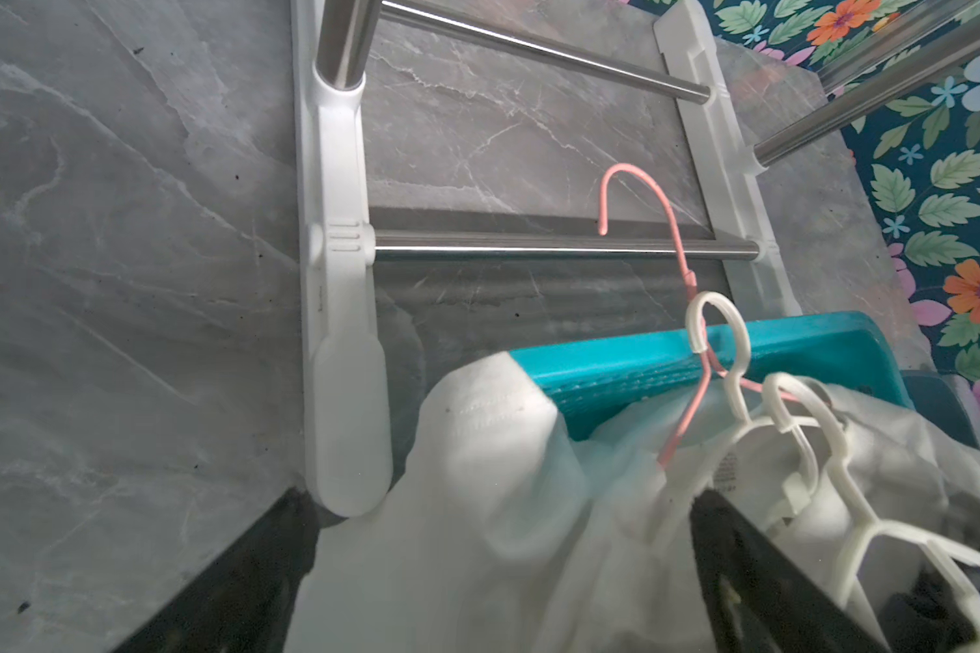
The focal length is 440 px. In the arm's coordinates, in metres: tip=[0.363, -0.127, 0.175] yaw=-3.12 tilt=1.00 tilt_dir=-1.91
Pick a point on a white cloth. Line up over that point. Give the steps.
White cloth: at (502, 553)
Where the gripper would land: (428, 503)
Gap right in the image ~ 0.023 m
Gap up in the image ~ -0.013 m
Image right, in the arm's axes = (cos(yaw), sin(yaw)) = (cos(-3.12), sin(-3.12)) = (-1.000, -0.022)
Image up, in the arm's axes = (-sin(yaw), cos(yaw)) = (0.022, -1.000)
Move = gap right * image right + gap up * image up = 0.023 * (-1.000, -0.022) + (-0.013) * (0.022, -1.000) = (-0.023, 0.012) m
Goal = tip + move = (0.363, -0.127) + (-0.023, 0.012) = (0.340, -0.115) m
Length of the move = sqrt((-0.023)**2 + 0.012**2) = 0.026 m
Lined up already (within 0.02 m)? 0.026 >= 0.02, so no
